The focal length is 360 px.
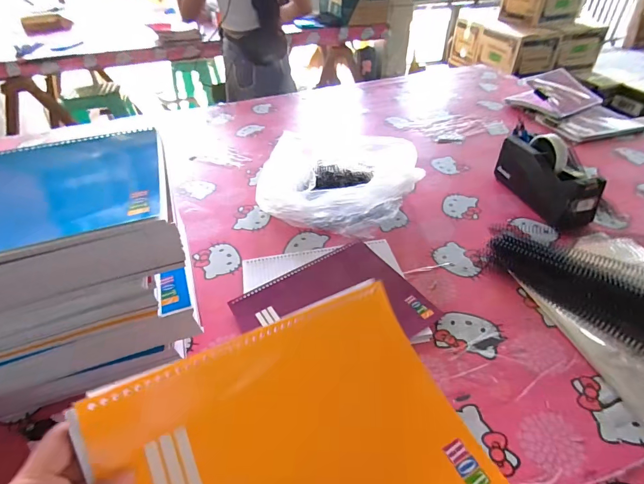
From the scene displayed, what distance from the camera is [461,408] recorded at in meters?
0.43

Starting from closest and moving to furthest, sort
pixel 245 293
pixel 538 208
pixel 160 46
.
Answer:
pixel 245 293 → pixel 538 208 → pixel 160 46

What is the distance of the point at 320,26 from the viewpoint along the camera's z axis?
6.392 ft

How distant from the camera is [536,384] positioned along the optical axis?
17.47 inches

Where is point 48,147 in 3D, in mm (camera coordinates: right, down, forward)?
(-318, -110, 422)

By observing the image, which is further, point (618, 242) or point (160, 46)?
point (160, 46)

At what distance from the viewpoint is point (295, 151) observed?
29.07 inches

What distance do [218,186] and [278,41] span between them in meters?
1.16

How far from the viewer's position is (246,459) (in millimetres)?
273

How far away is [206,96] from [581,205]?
8.535ft

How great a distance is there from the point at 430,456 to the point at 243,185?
2.102 feet

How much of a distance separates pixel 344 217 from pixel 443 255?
0.602 ft

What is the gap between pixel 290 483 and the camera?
275mm

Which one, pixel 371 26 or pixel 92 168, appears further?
pixel 371 26

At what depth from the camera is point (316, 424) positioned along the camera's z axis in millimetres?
295

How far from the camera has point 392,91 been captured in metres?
1.22

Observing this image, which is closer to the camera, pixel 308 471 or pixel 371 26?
pixel 308 471

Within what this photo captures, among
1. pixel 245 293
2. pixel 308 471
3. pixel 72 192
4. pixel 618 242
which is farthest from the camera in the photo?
pixel 618 242

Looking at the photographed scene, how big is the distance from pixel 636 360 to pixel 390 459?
0.39m

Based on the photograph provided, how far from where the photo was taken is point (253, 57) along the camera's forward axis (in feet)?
5.46

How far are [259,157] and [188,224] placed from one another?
278mm

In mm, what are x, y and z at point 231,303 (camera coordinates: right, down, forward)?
(-134, 91, 537)

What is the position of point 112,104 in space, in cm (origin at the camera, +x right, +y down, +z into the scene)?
(-120.6, -79.2, 208.4)
